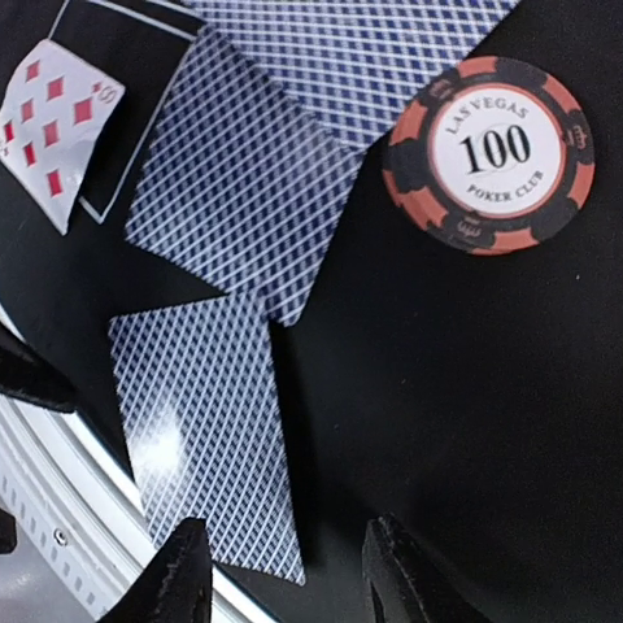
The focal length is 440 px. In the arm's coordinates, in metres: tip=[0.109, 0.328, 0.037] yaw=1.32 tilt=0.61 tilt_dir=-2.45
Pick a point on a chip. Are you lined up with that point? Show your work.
Chip: at (488, 165)
Spot straight below the gripper: (330, 490)
Error right in the picture ≈ 0.040 m
Error up in the picture ≈ 0.081 m
Picture right, in the arm's axes = (cos(yaw), sin(yaw)) = (cos(1.32), sin(1.32)) = (0.248, 0.969)
Picture up, in the arm's axes = (-sin(yaw), cos(yaw)) = (-0.969, 0.248)
Move = error right × picture right + error up × picture up = 0.040 × (0.248, 0.969) + 0.081 × (-0.969, 0.248) = (-0.069, 0.059) m
Target = tip + move = (0.109, 0.328) + (-0.069, 0.059) = (0.040, 0.387) m
Length of the move = √((-0.069)² + 0.059²) = 0.091 m
Lined up (within 0.02 m)? 0.091 ≥ 0.02, so no
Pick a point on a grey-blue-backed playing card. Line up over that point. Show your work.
Grey-blue-backed playing card: at (194, 364)
Spot straight below the gripper: (330, 490)
Error right in the picture ≈ -0.042 m
Error up in the picture ≈ 0.034 m
Picture right, in the arm's axes = (cos(yaw), sin(yaw)) = (cos(1.32), sin(1.32)) = (0.248, 0.969)
Picture up, in the arm's axes = (-sin(yaw), cos(yaw)) = (-0.969, 0.248)
Move = error right × picture right + error up × picture up = -0.042 × (0.248, 0.969) + 0.034 × (-0.969, 0.248) = (-0.043, -0.032) m
Target = tip + move = (0.109, 0.328) + (-0.043, -0.032) = (0.066, 0.296) m
Length of the move = √((-0.043)² + (-0.032)²) = 0.054 m
Lined up before moving (within 0.02 m)? 0.054 ≥ 0.02, so no
